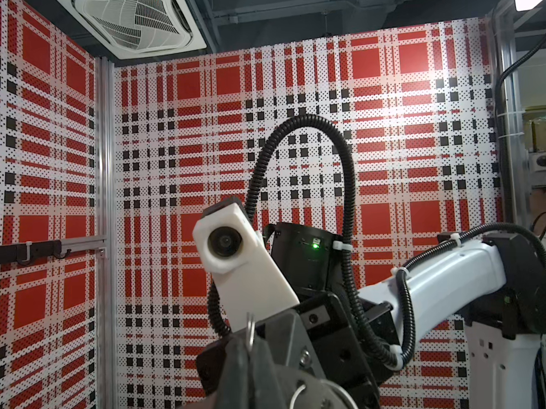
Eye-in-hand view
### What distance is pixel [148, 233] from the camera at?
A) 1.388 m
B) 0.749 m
B

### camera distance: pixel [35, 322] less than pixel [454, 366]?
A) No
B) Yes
B

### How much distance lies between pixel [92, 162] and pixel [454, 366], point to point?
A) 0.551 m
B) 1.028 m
B

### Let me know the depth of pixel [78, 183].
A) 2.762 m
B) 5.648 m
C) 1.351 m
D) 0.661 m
D

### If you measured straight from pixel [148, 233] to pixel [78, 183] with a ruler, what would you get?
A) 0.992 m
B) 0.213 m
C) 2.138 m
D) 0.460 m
B

